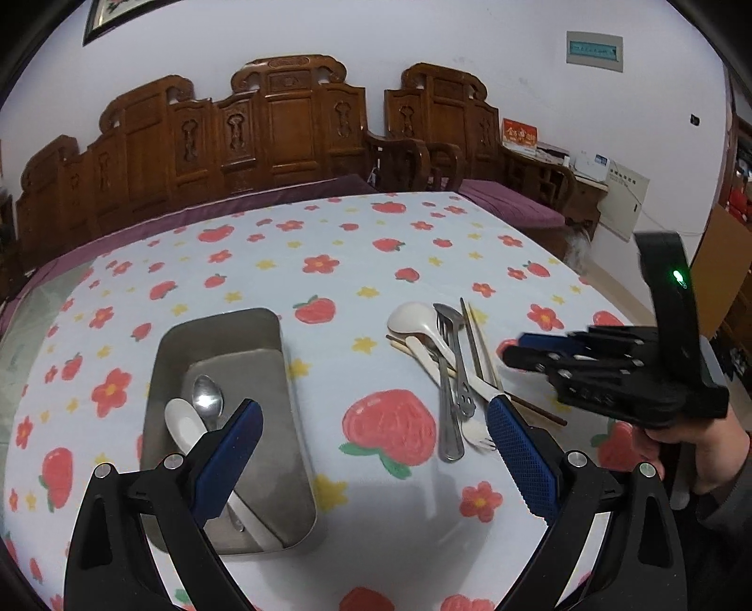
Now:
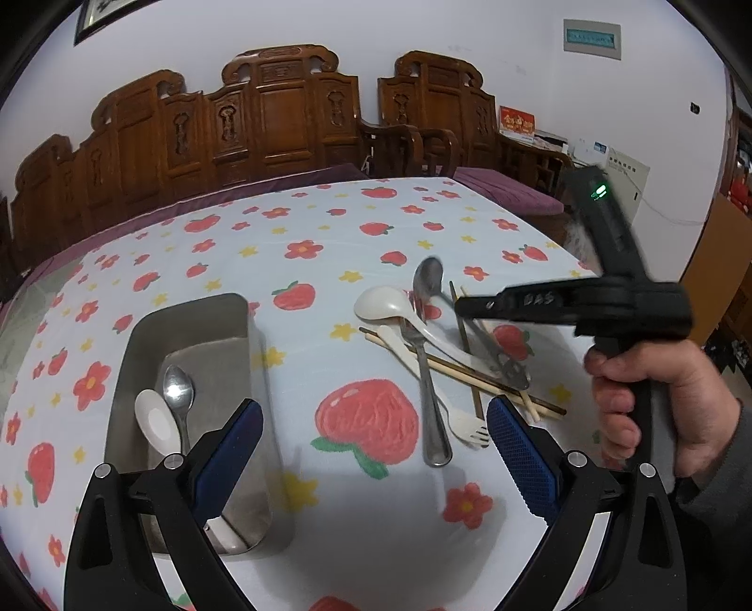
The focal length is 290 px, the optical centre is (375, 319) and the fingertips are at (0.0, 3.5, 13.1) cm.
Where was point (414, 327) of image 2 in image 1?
[431, 339]
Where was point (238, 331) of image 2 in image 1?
[264, 343]
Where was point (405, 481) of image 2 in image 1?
[426, 480]
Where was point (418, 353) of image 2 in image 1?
[439, 362]
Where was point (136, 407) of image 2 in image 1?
[166, 415]
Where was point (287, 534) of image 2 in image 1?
[321, 532]
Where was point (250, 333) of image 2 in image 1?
[283, 347]
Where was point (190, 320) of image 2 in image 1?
[219, 332]
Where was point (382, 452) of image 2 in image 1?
[405, 455]
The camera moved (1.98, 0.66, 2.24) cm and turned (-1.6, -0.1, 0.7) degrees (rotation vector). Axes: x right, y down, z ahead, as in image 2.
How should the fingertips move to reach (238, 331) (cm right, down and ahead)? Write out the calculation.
In image 1: (264, 343)
Lens distortion: too large to triangulate
Depth ≈ 25.7 cm
Right of the camera ≈ -13.2 cm
Down from the camera ≈ 1.1 cm
From the fingertips = (right, down, depth) - fingertips = (-13.2, 1.1, 25.7) - (0.0, 3.5, 13.1) = (-13.2, -2.4, 12.6) cm
Would closing now pinch that exact spot? no
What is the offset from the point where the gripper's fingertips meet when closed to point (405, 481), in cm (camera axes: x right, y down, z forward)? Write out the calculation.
In image 1: (426, 480)
Lens distortion: too large to triangulate
Depth ≈ 17.7 cm
Right of the camera ≈ 2.1 cm
Down from the camera ≈ 11.1 cm
From the fingertips = (right, down, depth) - fingertips = (2.1, 11.1, 17.7) - (0.0, 3.5, 13.1) = (2.1, 7.6, 4.6) cm
Would closing now pinch that exact spot? no
